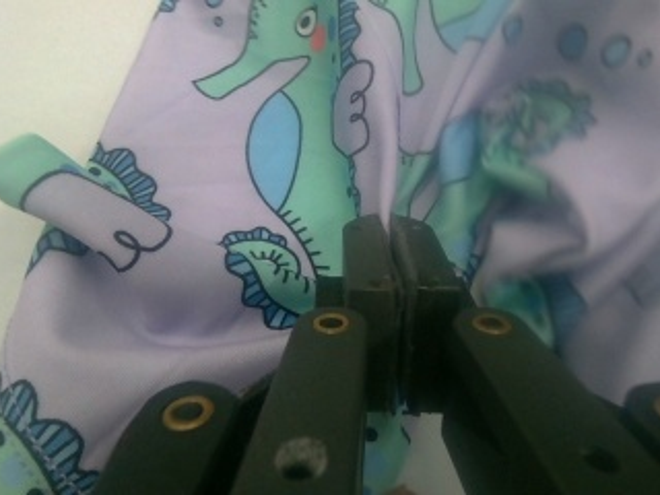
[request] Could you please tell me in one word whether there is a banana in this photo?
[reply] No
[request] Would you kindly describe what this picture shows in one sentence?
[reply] A black gripper is pinching a fold of lilac fabric printed with green and blue cartoon seahorses, which lies on a pale surface.
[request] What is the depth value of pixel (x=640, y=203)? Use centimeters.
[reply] I'd say 10.6 centimetres.
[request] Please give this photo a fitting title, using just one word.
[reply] Grasping
